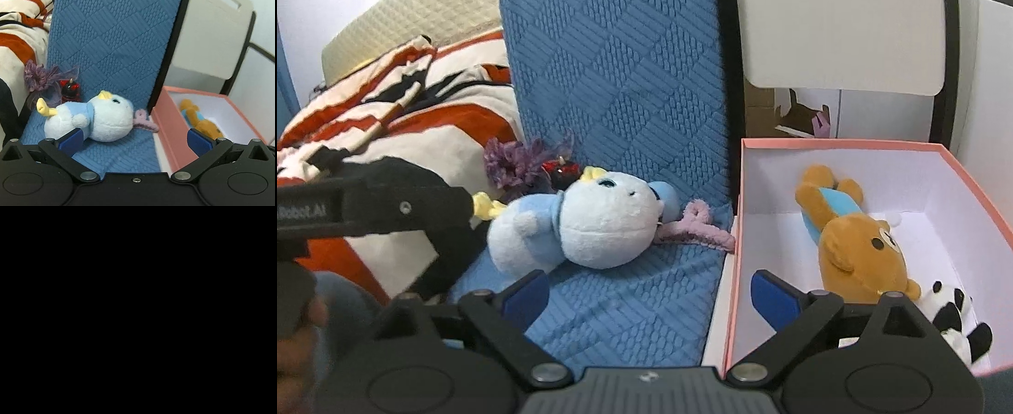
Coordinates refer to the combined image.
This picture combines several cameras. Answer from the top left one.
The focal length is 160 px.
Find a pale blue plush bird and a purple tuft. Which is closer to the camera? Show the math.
Pale blue plush bird: at (94, 118), depth: about 36.4 cm
Purple tuft: at (40, 77), depth: about 43.7 cm
Comparison: 36.4 < 43.7
Answer: pale blue plush bird
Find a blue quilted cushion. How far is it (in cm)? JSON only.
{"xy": [115, 41], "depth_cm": 46.0}
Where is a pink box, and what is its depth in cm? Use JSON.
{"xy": [169, 127], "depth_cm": 45.6}
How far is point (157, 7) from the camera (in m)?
0.42
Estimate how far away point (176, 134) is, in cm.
41.7
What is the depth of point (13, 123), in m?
0.31
